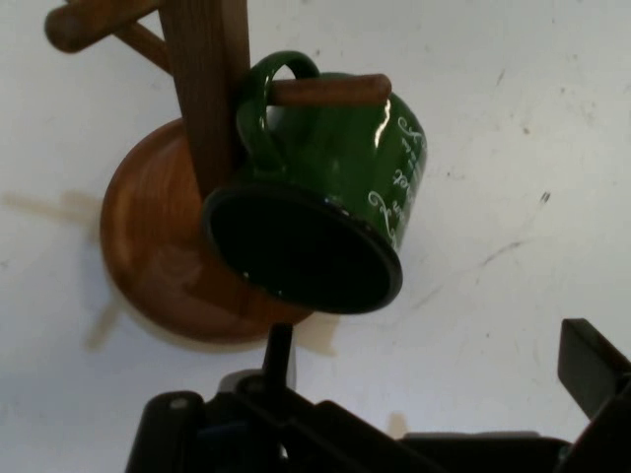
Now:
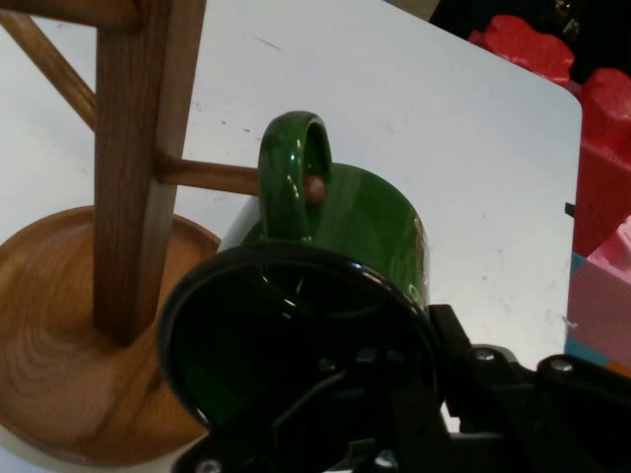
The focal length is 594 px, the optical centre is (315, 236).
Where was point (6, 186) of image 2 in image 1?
[93, 120]
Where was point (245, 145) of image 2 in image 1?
[295, 17]
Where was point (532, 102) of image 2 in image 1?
out of view
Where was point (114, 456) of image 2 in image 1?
[259, 334]
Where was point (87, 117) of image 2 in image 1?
[159, 63]
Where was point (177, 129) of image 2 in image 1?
[244, 58]
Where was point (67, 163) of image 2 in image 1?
[137, 83]
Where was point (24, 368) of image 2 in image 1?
[165, 278]
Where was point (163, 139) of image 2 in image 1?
[234, 73]
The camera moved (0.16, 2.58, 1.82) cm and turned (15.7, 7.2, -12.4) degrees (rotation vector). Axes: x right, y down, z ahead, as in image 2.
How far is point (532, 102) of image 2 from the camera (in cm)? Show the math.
In image 1: out of view, so can't triangulate
Depth by eye ≈ 61.1 cm
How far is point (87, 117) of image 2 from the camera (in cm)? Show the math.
In image 1: (159, 63)
Lens distortion: small
Corrected for the turn = (159, 63) rotated by (-15.7, -7.2, 12.4) degrees = (110, 189)
Disparity in y = 189 − 117 = 72 px
Pixels from centre = 189 − 236 = -47 px
Depth = (focal length × move down − pixels from centre × move ahead) / disparity = (594 × 2.58 − (-47) × 1.82) / 72 = (1532.52 − (-85.54)) / 72 = 1618.06 / 72 = 22.5 cm
